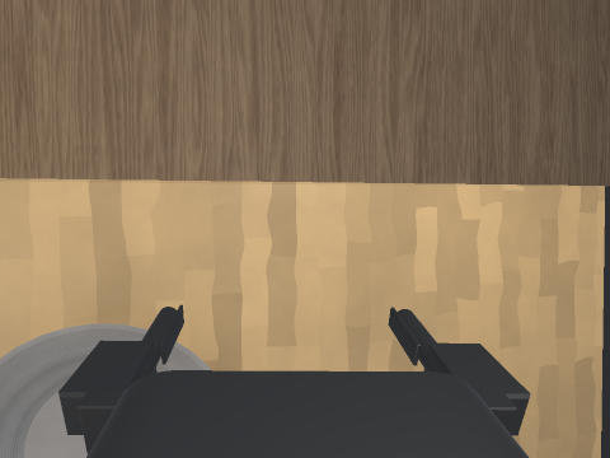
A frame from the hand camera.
### Do we move right or left to line up with the plate @ (x=29, y=397)?
(A) left (B) right
(A)

### Give the depth of the plate @ (x=29, y=397) relative to the camera.
(A) 184 millimetres (B) 274 millimetres (C) 407 millimetres
(A)

### What's the distance between the gripper's fingertips and the surface at (x=75, y=316)?
(A) 136 millimetres (B) 810 millimetres (C) 246 millimetres (D) 447 millimetres
(A)

### Before grasping the surface at (x=229, y=346), should you move the gripper right?
(A) No (B) Yes
(A)

### How far is the plate @ (x=29, y=397) displaced vertically from the end effector's aim, in the end effector frame?
(A) down by 63 millimetres (B) up by 63 millimetres
(A)

### In the wrist image, what vertical offset does the surface at (x=229, y=346) have from the end effector's pointing axis?
(A) down by 52 millimetres (B) up by 52 millimetres
(A)

